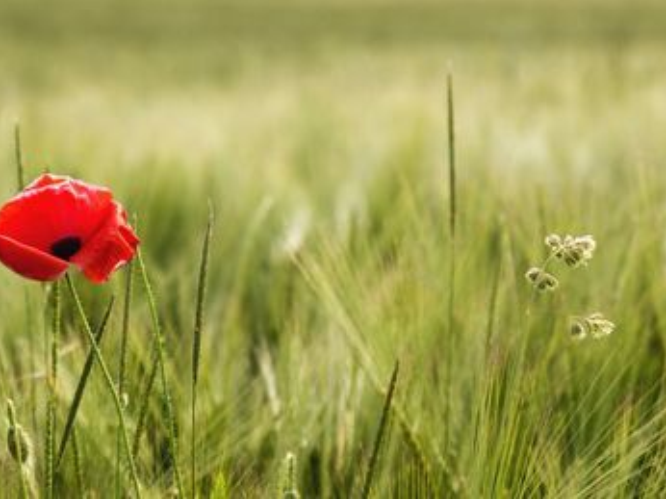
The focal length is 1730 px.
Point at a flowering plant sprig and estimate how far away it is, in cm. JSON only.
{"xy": [572, 259], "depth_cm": 76.9}
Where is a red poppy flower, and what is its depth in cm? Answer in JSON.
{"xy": [58, 230], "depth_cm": 76.0}
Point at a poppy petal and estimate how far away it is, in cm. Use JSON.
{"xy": [52, 212], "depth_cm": 75.2}
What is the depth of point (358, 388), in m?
0.981
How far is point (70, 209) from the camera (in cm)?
74.8
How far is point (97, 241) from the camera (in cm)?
73.5
